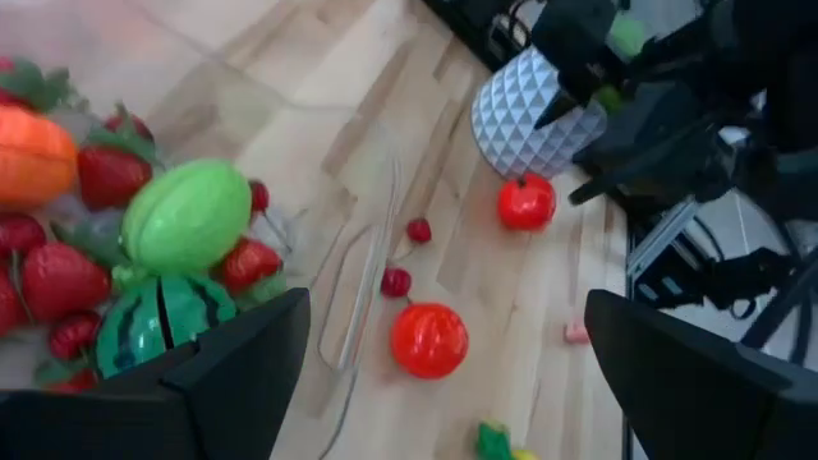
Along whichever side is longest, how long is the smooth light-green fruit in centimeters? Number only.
6.9
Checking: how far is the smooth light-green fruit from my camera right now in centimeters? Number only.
20.2
